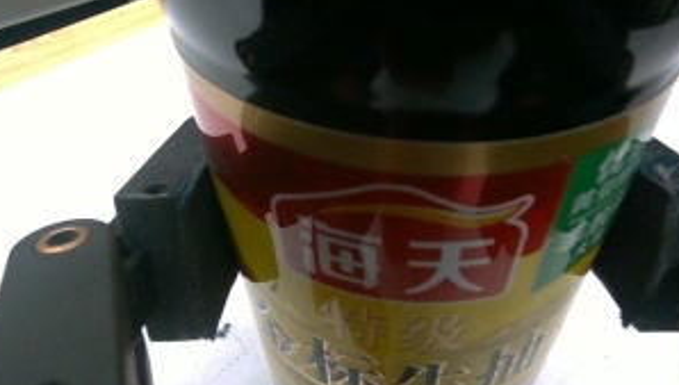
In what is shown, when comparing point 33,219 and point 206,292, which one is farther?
point 33,219

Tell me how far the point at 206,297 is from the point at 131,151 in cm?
28.3

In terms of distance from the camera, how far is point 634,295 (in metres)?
0.082

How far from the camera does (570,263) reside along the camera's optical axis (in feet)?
0.236

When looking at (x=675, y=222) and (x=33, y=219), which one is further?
(x=33, y=219)

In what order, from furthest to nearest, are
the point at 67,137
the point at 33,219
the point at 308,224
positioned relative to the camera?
1. the point at 67,137
2. the point at 33,219
3. the point at 308,224

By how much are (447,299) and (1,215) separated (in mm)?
239

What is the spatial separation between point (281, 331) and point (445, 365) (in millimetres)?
28

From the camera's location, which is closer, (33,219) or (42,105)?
(33,219)

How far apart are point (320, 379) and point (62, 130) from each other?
0.981 feet

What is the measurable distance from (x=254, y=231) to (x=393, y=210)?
2.4 cm

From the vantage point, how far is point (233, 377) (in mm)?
215

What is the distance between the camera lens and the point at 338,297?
2.84 inches

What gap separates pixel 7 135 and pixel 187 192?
27.4 centimetres

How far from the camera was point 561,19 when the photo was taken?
43 millimetres

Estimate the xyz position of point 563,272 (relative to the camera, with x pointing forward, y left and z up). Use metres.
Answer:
(0.073, -0.034, -0.012)

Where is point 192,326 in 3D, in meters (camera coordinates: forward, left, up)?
(0.084, 0.024, -0.022)

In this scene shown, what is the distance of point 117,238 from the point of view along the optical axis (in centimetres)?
7.8

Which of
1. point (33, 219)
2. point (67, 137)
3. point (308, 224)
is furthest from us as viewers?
point (67, 137)

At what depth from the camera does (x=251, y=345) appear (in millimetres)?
233

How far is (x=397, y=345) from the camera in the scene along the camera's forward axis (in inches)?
3.01

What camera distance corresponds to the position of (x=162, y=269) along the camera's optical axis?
80mm

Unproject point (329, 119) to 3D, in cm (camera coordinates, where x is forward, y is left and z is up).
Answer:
(5.4, 0.1, 0.8)
